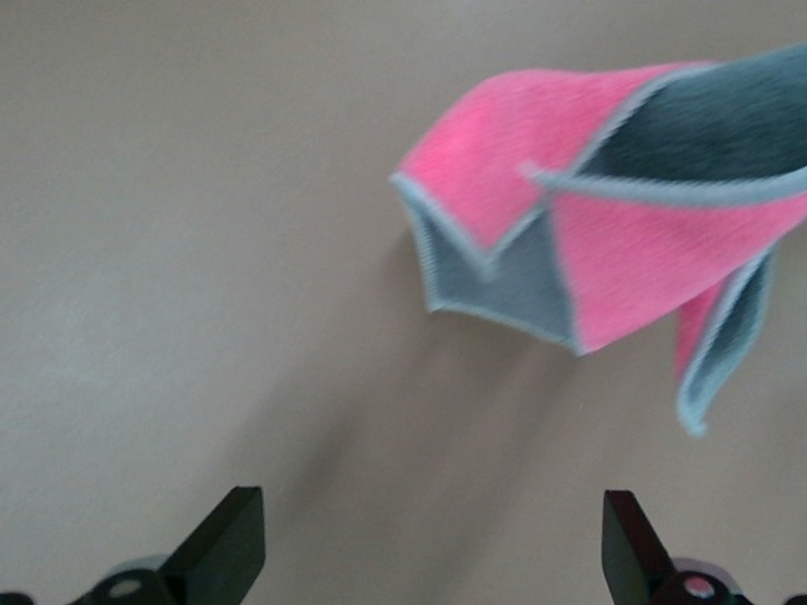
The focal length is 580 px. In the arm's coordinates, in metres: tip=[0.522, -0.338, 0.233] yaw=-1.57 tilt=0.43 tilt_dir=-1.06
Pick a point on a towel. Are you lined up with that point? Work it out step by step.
Towel: at (583, 205)
Going straight down, the gripper lands at: (324, 419)
Offset right in the picture: about 0.061 m
Offset up in the picture: about 0.095 m
Picture right, in the arm's axes = (cos(yaw), sin(yaw)) = (cos(-1.57), sin(-1.57)) = (0.001, -1.000)
Picture up, in the arm's axes = (-sin(yaw), cos(yaw)) = (1.000, 0.001)
Move = offset right * picture right + offset up * picture up = 0.061 * (0.001, -1.000) + 0.095 * (1.000, 0.001) = (0.095, -0.061) m
New position = tip + move = (0.522, -0.338) + (0.095, -0.061) = (0.617, -0.399) m
Length of the move = sqrt(0.095^2 + (-0.061)^2) = 0.113 m
Lined up (within 0.02 m)? 0.113 >= 0.02, so no
